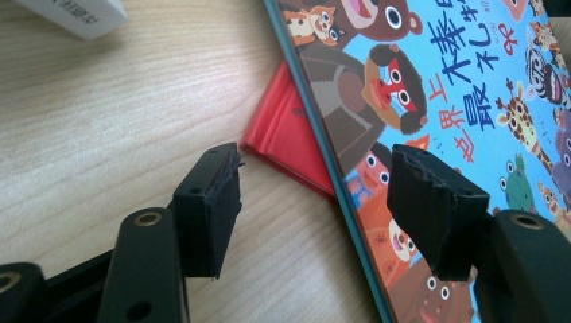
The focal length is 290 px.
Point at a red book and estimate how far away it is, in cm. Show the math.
Position in the image: (278, 139)
Edges: (249, 151), (310, 129)
Size in the image = √((310 − 249)² + (151 − 129)²) = 65 px
Actual size ≈ 2.7 cm
Depth = focal length × actual size ÷ size in the image = 290 × 2.7 ÷ 65 = 12.0 cm
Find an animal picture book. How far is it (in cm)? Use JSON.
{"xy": [435, 76], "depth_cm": 16.6}
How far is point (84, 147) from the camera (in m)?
0.096
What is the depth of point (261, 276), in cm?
11.6
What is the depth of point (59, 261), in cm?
8.8
